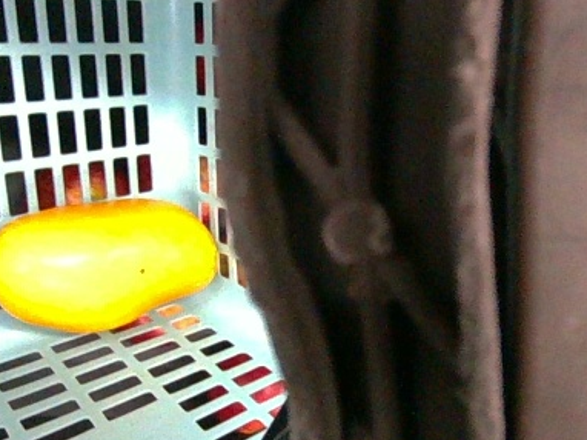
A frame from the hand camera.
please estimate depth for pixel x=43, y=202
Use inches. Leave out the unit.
12.2
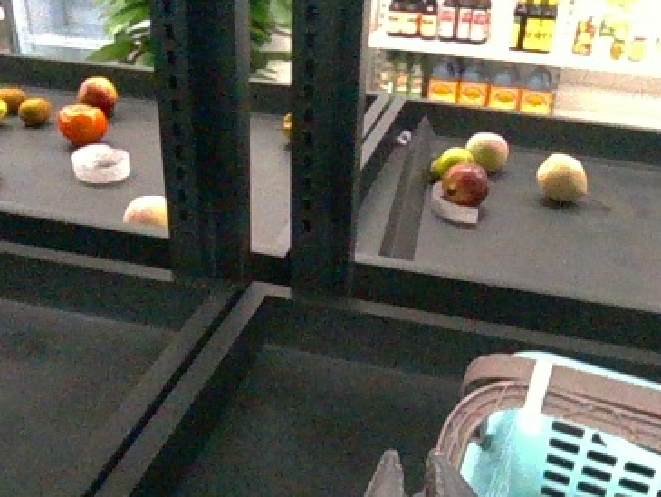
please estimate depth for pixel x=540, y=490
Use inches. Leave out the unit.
21.0
